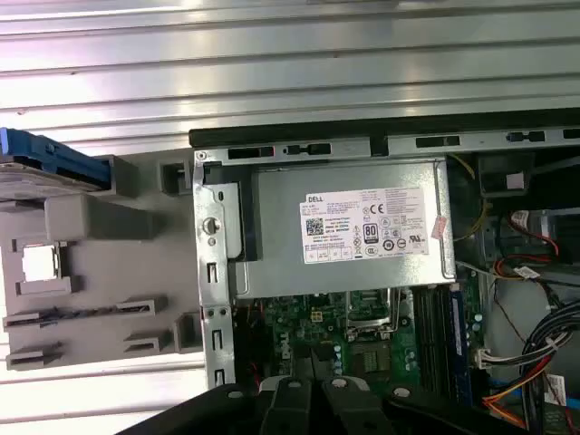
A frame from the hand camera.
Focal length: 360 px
distance camera to the point at (14,203) (inches)	13
more distant of the point at (21,376) / the point at (220,300)	point at (21,376)
Distance (the point at (14,203), the point at (262,279)) (inches)	11
the point at (439,356) z distance from camera (inches)	14
